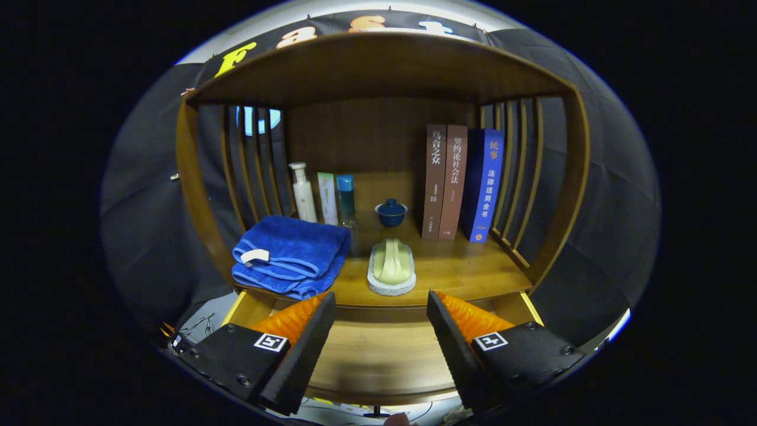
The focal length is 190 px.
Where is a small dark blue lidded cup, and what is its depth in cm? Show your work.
Pixel: (390, 212)
Edges: (379, 221), (404, 205)
Apparent span = sqrt((404 - 379)^2 + (221 - 205)^2) = 30 px
Physical span ≈ 7.2 cm
Distance = focal length * physical span / apparent span = 190 * 7.2 / 30 = 45.6 cm
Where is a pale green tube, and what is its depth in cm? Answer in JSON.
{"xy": [327, 198], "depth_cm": 44.1}
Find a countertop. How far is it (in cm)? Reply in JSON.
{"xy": [461, 266], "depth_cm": 32.1}
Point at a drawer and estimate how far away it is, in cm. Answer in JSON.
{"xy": [378, 355], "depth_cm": 25.6}
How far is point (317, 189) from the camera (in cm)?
50.3
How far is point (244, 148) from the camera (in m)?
0.282
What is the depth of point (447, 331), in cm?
8.8
